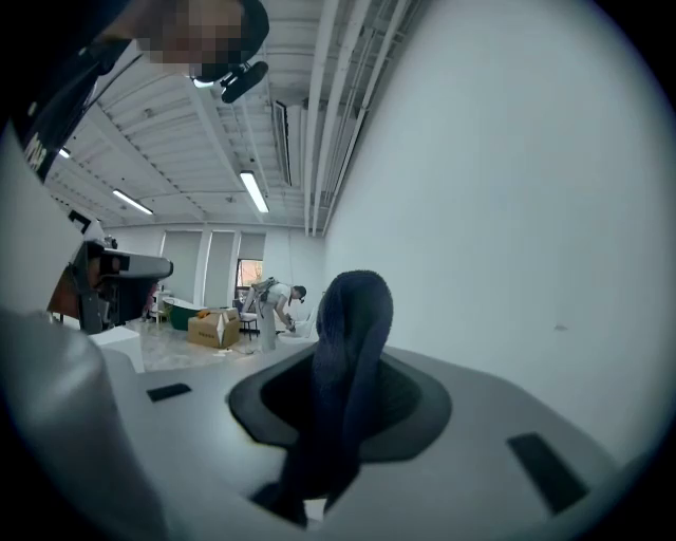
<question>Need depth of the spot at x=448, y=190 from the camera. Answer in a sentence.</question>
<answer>Its depth is about 1.3 feet.</answer>
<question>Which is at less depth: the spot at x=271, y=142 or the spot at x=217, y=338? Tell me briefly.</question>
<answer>the spot at x=271, y=142</answer>
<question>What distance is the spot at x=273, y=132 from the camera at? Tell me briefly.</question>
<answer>4.8 feet or so.</answer>
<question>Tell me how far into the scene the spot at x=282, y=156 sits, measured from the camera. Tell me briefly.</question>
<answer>Somewhere near 5.6 feet.</answer>
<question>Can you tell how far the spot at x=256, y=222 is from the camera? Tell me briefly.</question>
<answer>Depth: 12.3 feet.</answer>
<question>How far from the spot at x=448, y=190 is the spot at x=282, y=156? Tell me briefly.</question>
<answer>About 6.8 feet apart.</answer>
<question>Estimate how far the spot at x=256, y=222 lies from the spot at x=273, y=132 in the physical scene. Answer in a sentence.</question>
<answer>My estimate is 8.9 feet.</answer>
